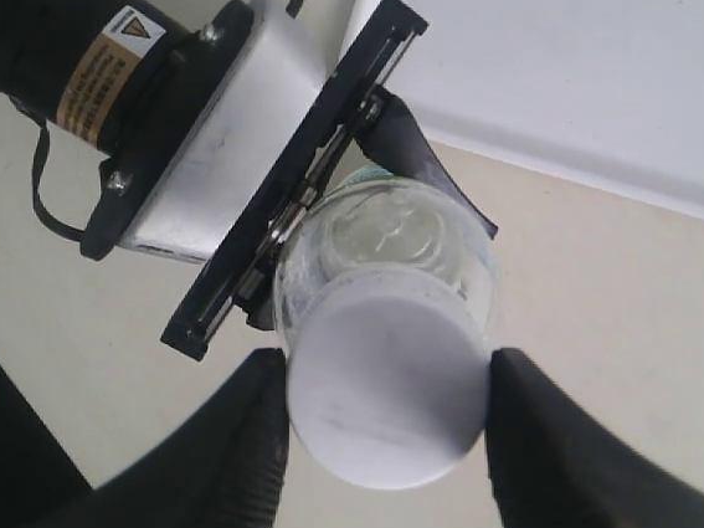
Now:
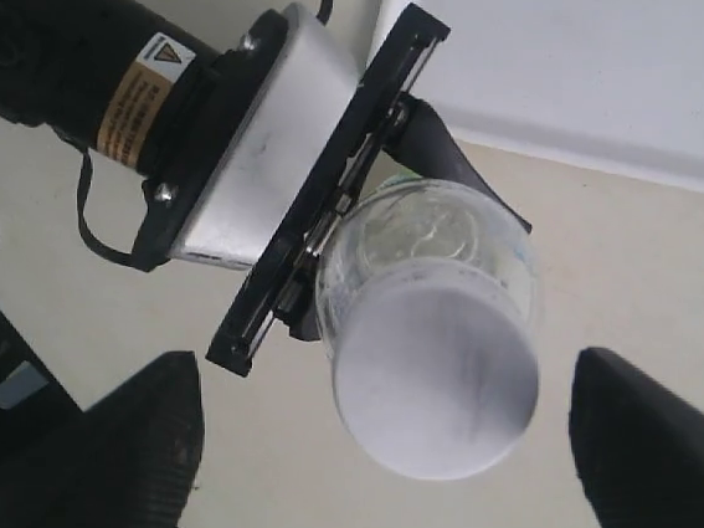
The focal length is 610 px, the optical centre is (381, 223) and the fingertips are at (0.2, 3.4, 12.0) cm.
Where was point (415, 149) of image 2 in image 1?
[385, 145]
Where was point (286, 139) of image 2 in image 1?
[246, 134]
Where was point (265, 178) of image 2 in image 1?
[223, 172]
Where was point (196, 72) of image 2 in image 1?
[164, 51]
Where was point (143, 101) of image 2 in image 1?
[107, 75]
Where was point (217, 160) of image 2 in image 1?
[173, 153]
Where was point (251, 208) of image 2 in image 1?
[207, 203]
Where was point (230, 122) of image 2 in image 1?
[190, 112]
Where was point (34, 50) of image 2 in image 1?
out of view
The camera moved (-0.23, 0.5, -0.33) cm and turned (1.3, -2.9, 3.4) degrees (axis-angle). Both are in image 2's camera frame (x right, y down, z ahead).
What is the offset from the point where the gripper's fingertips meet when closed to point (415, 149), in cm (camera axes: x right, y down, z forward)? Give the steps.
Match in image 1: (385, 145)
Lens distortion: small
With the camera's turn undone = (385, 145) rotated by (-1.3, 2.9, -3.4) degrees = (412, 158)
Shift in y = 158 - 149 = 9 px, too small to triangulate
Depth: about 23.6 cm
Right of the camera = (x - centre x) * depth / focal length = (415 - 381) * 23.6 / 610 = 1.3 cm
Down from the camera = (y - centre y) * depth / focal length = (149 - 223) * 23.6 / 610 = -2.9 cm
Offset = (right, down, depth) - fingertips = (1.3, -2.9, 23.6) - (0.2, 3.4, 12.0) = (1.1, -6.3, 11.6) cm
Is that point where the fingertips would close? no
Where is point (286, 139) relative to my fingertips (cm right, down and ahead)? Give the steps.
Match in image 1: (246, 134)
Lens distortion: small
With the camera's turn undone = (246, 134) rotated by (-1.3, 2.9, -3.4) degrees = (274, 156)
Shift in y = 156 - 139 = 17 px
Pixels from centre = 156 - 223 = -67 px
Depth = (focal length * move down - pixels from centre * move ahead) / shift = (610 * 0.5 - (-67) * (-0.33)) / 17 = (305 - 22.11) / 17 = 282.89 / 17 = 16.6 cm
Right of the camera = (x - centre x) * depth / focal length = (286 - 381) * 16.6 / 610 = -2.6 cm
Down from the camera = (y - centre y) * depth / focal length = (139 - 223) * 16.6 / 610 = -2.3 cm
Offset = (right, down, depth) - fingertips = (-2.6, -2.3, 16.6) - (0.2, 3.4, 12.0) = (-2.8, -5.7, 4.6) cm
Is that point where the fingertips would close? no
